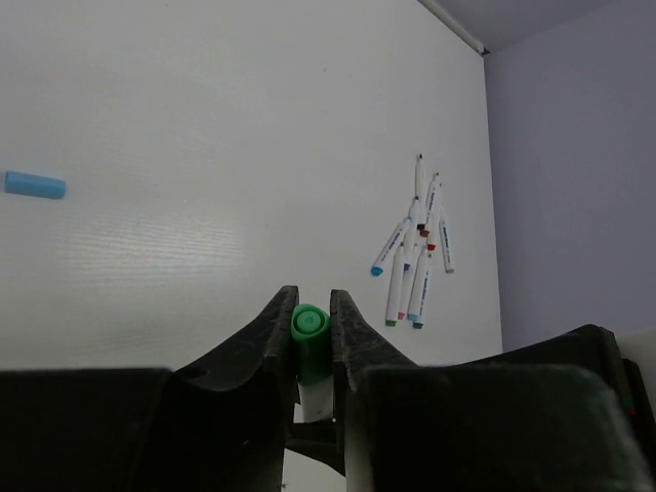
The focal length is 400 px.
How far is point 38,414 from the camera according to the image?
0.031 m

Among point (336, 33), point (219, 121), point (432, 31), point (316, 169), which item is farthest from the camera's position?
point (432, 31)

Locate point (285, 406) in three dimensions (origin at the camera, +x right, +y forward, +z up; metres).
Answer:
(-0.011, 0.100, -0.039)

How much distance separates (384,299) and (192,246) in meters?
0.260

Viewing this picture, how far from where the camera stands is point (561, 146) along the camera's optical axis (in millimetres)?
731

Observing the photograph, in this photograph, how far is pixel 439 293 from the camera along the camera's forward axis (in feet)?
1.950

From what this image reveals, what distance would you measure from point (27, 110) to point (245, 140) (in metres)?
0.164

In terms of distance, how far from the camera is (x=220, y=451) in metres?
0.056

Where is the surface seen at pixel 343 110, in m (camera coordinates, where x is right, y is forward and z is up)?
(0.015, 0.472, 0.167)

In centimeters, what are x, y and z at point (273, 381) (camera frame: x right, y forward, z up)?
(-1.2, 8.1, -2.6)

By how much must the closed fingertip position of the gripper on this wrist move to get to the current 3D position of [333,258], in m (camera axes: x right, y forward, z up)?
(0.009, 0.291, 0.009)

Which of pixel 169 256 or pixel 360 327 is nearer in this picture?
pixel 360 327

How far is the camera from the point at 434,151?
2.027ft

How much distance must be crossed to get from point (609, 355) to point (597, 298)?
2.175 feet

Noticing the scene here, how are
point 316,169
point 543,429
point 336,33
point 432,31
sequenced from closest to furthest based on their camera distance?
point 543,429 < point 316,169 < point 336,33 < point 432,31

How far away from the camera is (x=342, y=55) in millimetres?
480

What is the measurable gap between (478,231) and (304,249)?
0.415m

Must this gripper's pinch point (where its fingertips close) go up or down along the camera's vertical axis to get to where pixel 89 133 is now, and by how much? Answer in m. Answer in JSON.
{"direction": "up", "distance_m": 0.098}

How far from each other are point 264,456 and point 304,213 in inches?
13.83

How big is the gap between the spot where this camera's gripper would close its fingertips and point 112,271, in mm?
197

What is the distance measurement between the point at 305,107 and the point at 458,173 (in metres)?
0.344

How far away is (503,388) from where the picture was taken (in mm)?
32

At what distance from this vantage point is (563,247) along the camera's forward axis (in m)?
0.722

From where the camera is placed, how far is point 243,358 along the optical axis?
0.083 m

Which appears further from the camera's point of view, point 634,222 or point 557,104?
point 557,104

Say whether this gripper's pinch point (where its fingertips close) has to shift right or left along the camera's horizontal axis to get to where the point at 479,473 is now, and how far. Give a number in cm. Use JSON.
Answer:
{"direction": "right", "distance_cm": 1.7}

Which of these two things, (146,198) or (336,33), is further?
(336,33)
